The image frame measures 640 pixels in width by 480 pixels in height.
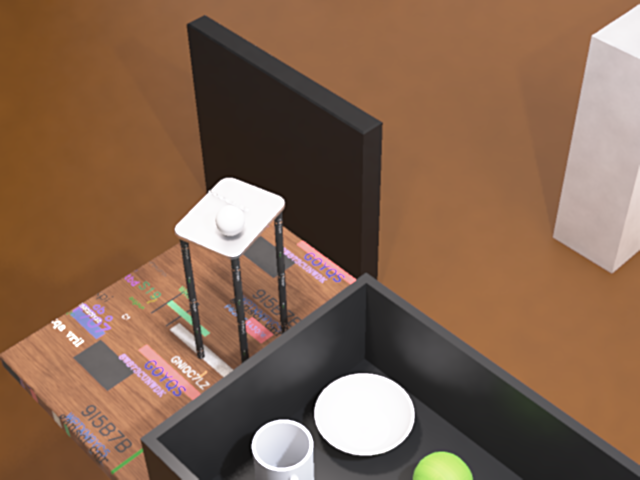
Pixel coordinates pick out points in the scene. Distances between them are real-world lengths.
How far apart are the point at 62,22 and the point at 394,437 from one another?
2506 millimetres

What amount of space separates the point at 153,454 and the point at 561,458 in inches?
20.27

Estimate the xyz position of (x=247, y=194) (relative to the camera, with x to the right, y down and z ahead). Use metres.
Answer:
(-0.101, -0.063, 1.465)

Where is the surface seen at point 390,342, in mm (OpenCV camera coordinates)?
(101, 147, 1511)

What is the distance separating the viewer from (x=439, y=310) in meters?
2.590

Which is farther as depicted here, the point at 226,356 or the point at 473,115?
the point at 473,115

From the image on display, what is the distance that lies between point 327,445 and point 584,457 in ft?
1.192

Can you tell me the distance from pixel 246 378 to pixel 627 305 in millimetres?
1487

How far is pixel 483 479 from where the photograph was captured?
143.7 cm

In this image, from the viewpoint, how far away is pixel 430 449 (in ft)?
4.834

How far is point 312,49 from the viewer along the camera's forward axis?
3412 millimetres

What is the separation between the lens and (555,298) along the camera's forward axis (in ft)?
8.571

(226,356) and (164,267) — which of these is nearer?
(226,356)

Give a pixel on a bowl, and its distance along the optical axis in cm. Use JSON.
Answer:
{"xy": [364, 414], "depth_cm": 151.3}

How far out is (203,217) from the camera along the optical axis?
143.2 cm

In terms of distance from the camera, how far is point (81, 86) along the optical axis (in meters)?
3.285

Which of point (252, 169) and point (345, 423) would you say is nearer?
point (345, 423)

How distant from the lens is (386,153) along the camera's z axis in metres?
3.027
